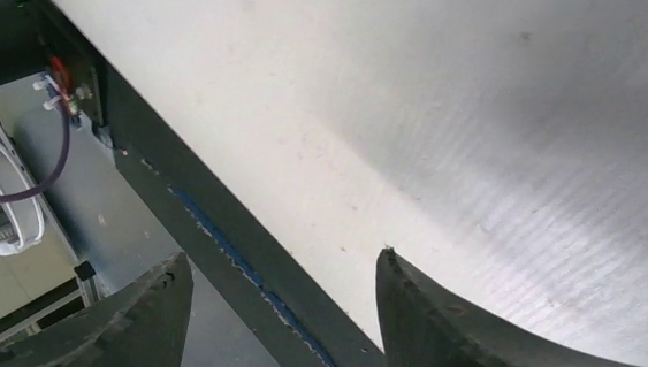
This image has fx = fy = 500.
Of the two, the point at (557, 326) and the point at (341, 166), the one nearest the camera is the point at (557, 326).
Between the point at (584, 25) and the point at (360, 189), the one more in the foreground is the point at (584, 25).
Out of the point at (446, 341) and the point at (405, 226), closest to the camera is the point at (446, 341).
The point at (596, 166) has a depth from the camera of 5 inches.
